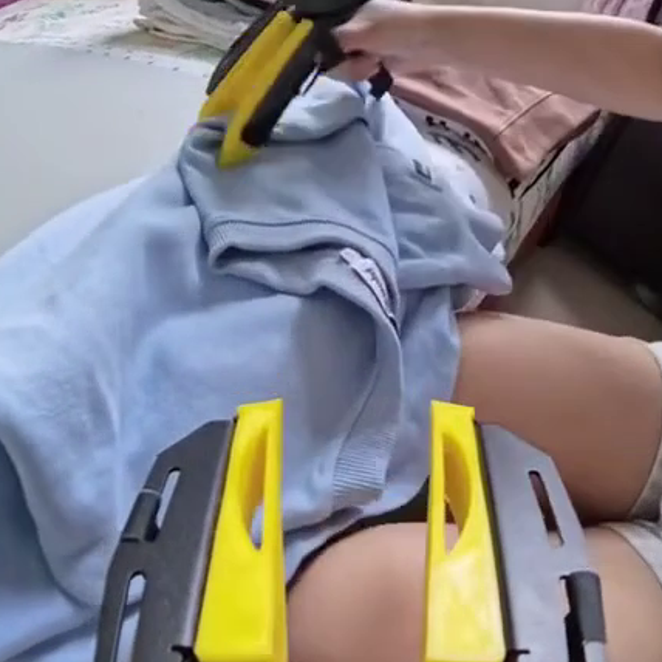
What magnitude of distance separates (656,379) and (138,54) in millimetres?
858

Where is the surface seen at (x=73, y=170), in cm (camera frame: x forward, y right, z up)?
(38.4, -25.8, 16.7)

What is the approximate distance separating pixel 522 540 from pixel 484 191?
0.46m

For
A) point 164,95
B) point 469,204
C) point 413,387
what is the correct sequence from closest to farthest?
point 413,387, point 469,204, point 164,95

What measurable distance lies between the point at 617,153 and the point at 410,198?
1089 mm

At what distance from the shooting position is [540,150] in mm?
527

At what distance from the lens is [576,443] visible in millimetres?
274

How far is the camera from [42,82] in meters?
0.55

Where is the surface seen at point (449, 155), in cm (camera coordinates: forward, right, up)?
(46.2, 13.0, 20.1)

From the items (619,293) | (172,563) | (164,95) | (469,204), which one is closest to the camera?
(172,563)

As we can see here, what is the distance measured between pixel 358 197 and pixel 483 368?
0.14 meters

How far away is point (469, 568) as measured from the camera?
6.5cm

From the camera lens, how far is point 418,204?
318 millimetres

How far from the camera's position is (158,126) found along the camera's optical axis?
447 millimetres

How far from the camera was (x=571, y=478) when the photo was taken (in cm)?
27.4

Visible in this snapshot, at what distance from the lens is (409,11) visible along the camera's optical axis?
277mm

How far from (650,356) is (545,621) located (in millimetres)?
333

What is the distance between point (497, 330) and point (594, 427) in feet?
0.34

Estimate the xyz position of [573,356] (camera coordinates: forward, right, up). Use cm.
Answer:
(29.5, 18.2, -1.5)

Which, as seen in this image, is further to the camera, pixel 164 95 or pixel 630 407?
pixel 164 95

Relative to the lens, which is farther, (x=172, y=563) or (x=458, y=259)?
(x=458, y=259)

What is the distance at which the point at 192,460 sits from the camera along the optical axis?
93 millimetres
